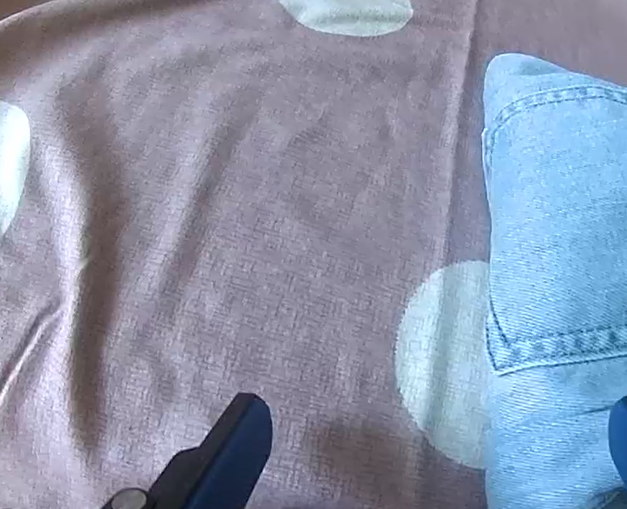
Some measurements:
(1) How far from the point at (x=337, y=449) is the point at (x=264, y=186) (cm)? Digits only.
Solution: 8.7
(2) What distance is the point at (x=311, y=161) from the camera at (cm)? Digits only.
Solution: 17.4
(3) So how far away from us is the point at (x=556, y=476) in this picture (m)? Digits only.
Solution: 0.114
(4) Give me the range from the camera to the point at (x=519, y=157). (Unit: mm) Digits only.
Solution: 155
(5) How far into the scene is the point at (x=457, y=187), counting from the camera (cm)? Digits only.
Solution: 18.3
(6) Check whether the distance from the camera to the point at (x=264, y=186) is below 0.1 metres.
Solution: no
